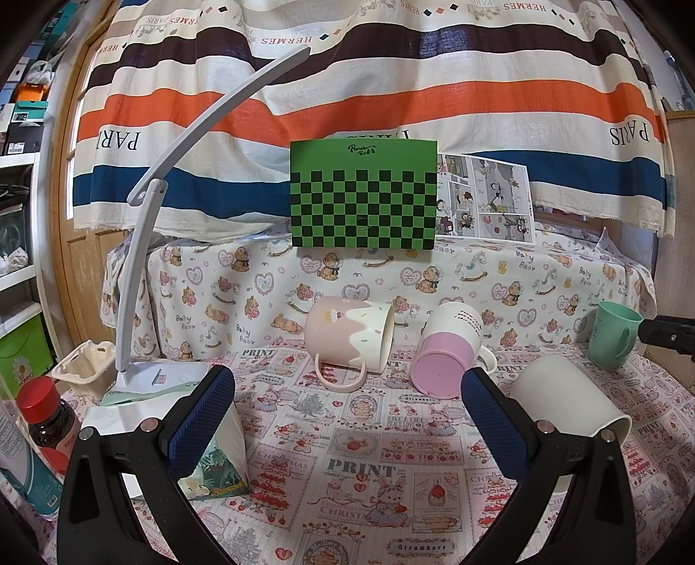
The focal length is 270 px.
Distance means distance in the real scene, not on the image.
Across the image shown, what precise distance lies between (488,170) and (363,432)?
45.7 cm

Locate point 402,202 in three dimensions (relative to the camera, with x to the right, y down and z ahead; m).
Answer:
(0.064, -0.100, 0.290)

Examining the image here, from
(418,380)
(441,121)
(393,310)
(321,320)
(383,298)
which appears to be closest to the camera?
(418,380)

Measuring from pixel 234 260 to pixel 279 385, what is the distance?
0.189 meters

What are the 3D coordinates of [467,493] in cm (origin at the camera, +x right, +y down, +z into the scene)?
(9.0, 15.2, 14.1)

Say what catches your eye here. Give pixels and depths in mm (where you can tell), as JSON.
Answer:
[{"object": "plain white cup", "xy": [565, 402]}, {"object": "desk lamp", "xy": [143, 243], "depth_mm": 194}, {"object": "printed tablecloth", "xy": [361, 473], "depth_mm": 172}, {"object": "green cup", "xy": [611, 328]}]

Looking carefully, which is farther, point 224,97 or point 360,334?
point 360,334

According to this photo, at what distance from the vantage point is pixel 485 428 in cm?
7.9

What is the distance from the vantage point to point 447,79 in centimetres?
33.7

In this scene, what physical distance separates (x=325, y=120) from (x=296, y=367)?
34.5 cm

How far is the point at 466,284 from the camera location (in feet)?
1.096

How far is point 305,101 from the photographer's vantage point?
0.318m

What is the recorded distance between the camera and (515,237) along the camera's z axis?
0.394 m

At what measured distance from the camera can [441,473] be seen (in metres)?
0.165

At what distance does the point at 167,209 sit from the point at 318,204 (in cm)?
24.3

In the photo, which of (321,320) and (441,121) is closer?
(321,320)

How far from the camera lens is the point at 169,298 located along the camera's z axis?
1.236 ft

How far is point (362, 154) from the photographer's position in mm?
275
